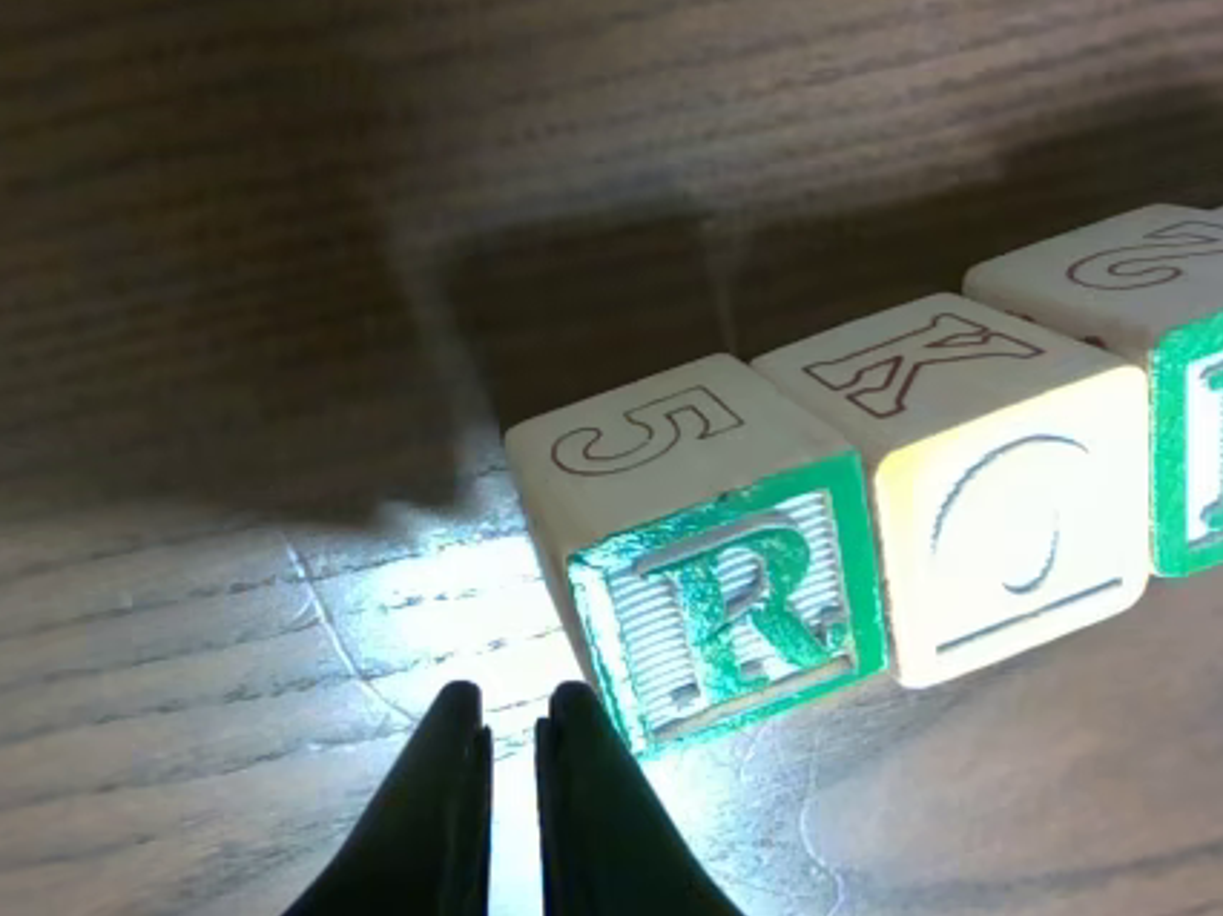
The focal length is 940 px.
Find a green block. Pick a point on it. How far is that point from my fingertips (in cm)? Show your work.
Where the fingertips would meet: pixel (496, 736), depth ≈ 9.5 cm
Green block: pixel (724, 592), depth ≈ 8.9 cm
Forward = object depth - fingertip depth = 8.9 - 9.5 = -0.6 cm
Right of the fingertips ≈ 2.2 cm
Down from the fingertips ≈ -1.6 cm
Distance = √(forward² + right² + down²) = √((-0.6)² + 2.2² + (-1.6)²) = 2.8 cm
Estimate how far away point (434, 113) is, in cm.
9.7
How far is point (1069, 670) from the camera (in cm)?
14.5
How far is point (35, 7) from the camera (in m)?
0.09
